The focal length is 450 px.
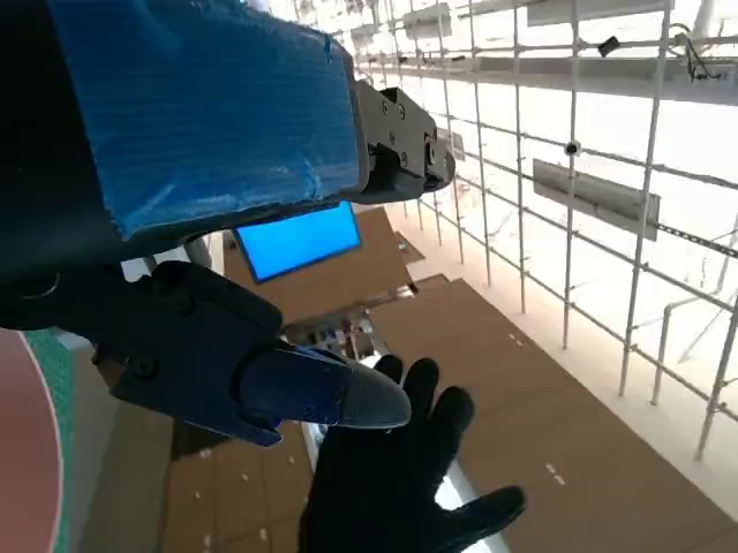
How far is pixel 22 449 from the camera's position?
0.885ft

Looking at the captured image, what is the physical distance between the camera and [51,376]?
1.520 ft

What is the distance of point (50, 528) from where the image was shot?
10.00 inches
